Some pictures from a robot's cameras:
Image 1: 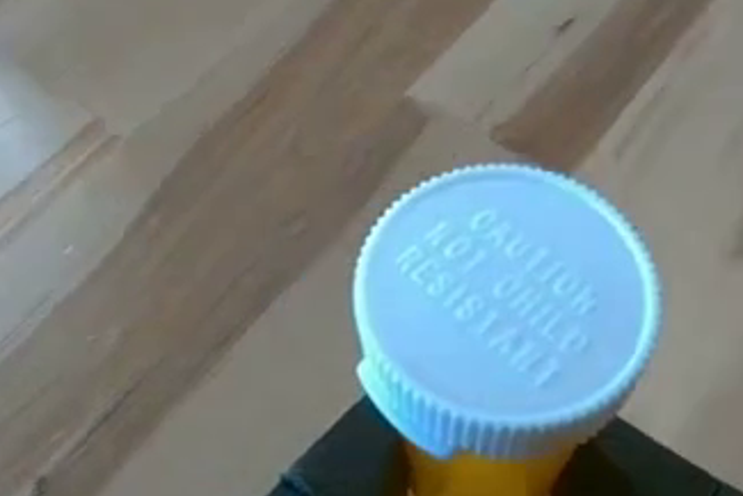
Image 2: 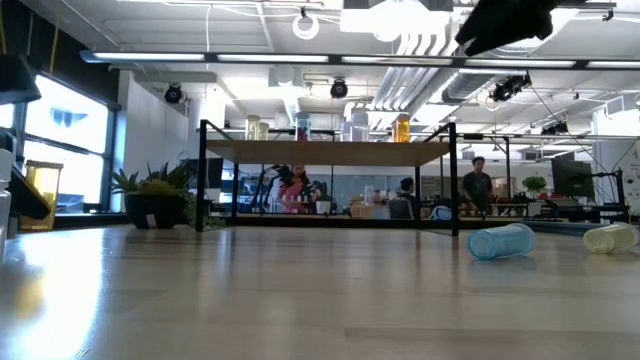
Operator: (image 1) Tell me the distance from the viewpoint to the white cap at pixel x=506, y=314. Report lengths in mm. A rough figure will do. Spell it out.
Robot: Sixty-three millimetres
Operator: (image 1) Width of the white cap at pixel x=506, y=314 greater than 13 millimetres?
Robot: Yes
